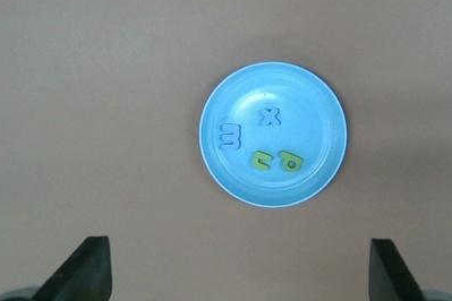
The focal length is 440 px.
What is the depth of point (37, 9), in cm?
61.6
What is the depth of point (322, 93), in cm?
59.8
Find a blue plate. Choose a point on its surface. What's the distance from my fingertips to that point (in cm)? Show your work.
Where the fingertips would meet: at (240, 263), depth ≈ 16.4 cm
Blue plate: at (272, 131), depth ≈ 61.5 cm
Ahead = object depth − fingertip depth = 61.5 − 16.4 = 45.1 cm
Right of the fingertips ≈ 1.7 cm
Down from the fingertips ≈ -1.5 cm
Distance = √(ahead² + right² + down²) = √(45.1² + 1.7² + (-1.5)²) = 45.2 cm
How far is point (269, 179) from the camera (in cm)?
61.8
